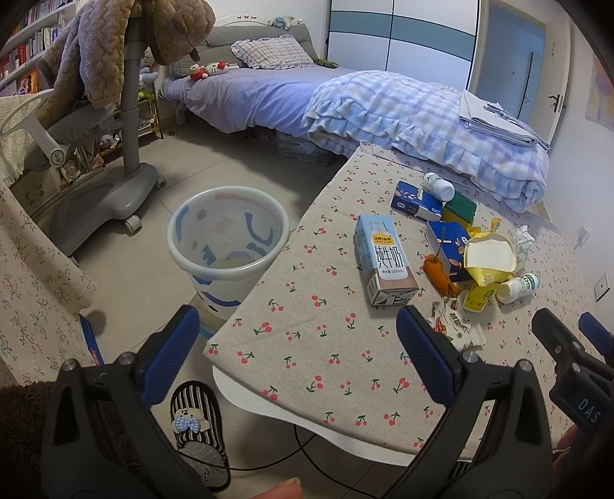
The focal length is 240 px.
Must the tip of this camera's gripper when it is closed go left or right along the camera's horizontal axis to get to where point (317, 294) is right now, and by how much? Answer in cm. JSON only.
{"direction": "right", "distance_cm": 2.2}

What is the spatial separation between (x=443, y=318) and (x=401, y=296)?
6.5cm

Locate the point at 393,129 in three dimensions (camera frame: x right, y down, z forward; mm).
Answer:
(229, -268, 485)

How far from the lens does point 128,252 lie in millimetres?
656

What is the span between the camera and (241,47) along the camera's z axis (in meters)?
1.249

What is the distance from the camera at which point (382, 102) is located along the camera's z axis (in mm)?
503

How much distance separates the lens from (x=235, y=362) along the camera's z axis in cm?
19.2

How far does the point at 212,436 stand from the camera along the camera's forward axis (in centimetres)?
31.0

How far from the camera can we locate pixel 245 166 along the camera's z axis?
3.427 feet

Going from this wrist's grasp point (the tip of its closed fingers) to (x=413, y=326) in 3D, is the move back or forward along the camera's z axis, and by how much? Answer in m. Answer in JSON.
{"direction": "back", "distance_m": 0.042}

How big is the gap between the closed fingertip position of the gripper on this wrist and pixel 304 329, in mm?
108

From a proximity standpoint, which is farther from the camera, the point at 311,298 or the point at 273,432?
the point at 273,432

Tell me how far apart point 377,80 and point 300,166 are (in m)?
0.587

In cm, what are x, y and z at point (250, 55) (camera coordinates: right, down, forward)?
(-34.2, -133.0, 127.8)

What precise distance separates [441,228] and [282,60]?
68.30 inches

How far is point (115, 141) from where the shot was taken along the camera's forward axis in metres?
1.088

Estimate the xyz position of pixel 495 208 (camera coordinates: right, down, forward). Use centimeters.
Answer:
(46.9, -7.9, 41.3)

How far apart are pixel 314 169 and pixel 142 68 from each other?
1317 millimetres

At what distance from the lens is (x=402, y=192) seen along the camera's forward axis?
368mm

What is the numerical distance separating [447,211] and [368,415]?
1.114 feet

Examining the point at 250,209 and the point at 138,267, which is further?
the point at 138,267

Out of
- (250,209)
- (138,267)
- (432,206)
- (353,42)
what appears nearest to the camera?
(432,206)

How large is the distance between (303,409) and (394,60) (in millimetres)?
2743

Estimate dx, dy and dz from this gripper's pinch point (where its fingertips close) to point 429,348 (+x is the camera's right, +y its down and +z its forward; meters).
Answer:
(0.050, 0.005, -0.058)

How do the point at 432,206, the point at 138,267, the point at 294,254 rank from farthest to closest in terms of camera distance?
the point at 138,267
the point at 432,206
the point at 294,254

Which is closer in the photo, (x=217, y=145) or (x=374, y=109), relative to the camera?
(x=374, y=109)

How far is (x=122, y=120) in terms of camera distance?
0.632 meters
